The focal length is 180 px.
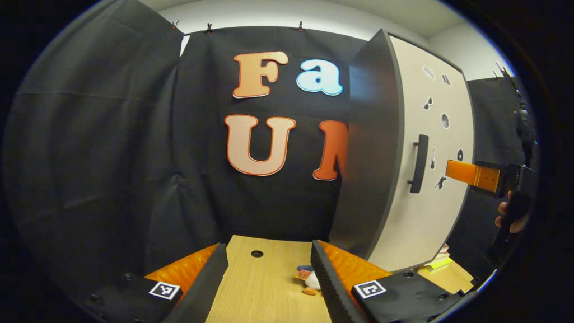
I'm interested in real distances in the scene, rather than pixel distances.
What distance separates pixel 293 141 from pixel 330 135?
180mm

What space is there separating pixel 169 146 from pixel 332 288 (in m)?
0.914

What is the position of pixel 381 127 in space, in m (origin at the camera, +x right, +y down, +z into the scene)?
(0.266, -0.108, 0.443)

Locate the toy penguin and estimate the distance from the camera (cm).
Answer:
(309,281), 47.9 cm

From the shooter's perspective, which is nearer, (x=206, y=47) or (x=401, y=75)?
(x=401, y=75)

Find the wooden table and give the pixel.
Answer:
(257, 308)

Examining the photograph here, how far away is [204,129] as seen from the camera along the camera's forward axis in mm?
825

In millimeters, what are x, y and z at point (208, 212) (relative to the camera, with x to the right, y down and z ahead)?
(-414, 311, 855)

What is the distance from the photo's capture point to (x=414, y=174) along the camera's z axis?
328 mm

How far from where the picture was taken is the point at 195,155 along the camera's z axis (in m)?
0.815

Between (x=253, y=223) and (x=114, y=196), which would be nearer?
(x=114, y=196)

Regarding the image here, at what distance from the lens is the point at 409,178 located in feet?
1.193

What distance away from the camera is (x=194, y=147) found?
80.8 cm

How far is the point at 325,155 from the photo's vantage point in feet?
2.714

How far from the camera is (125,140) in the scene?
47.6 centimetres

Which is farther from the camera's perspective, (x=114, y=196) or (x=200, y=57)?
(x=200, y=57)

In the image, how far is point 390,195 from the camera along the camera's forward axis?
382 mm

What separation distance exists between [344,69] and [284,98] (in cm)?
41.1

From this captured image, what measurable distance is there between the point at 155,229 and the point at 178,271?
2.705 feet
